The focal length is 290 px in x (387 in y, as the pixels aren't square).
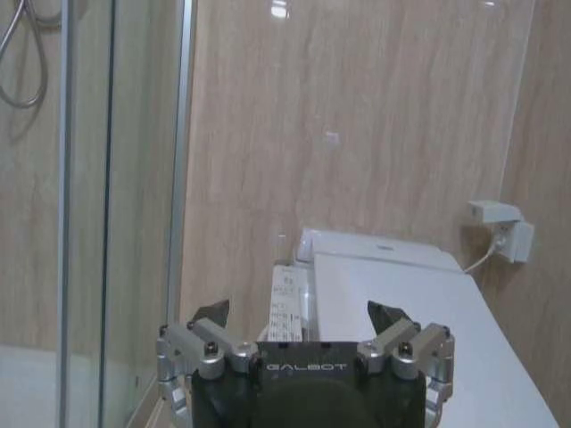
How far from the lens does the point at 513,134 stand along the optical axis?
934 millimetres

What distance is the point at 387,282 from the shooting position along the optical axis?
0.63m

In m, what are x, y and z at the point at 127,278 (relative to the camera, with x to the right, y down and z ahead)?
(-0.399, 0.116, 0.720)

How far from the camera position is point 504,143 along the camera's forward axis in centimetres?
95.6

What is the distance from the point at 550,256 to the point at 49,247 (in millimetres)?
1491

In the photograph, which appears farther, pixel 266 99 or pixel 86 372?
pixel 266 99

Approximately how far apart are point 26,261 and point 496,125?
1.55 meters

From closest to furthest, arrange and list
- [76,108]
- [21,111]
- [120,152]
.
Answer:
[76,108] → [120,152] → [21,111]

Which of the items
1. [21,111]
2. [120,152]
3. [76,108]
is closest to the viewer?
[76,108]

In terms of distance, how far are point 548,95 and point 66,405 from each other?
4.432 ft

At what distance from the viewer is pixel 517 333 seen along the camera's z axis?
0.90 meters

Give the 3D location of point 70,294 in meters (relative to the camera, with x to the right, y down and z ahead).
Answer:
(-0.404, 0.109, 0.537)

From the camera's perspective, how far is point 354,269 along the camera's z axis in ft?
2.12

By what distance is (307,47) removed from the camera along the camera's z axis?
0.93 metres

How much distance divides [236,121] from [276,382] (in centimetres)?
88.1

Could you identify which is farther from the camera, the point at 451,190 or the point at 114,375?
the point at 451,190

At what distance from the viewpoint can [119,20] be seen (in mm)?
573

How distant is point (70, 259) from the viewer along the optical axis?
0.53 metres

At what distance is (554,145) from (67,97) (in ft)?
3.85

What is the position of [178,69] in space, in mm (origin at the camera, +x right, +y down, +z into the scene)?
(-333, -338, 888)

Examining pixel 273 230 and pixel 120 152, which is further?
pixel 273 230

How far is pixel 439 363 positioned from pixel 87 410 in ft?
2.33

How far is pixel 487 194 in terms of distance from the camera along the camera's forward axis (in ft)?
3.17
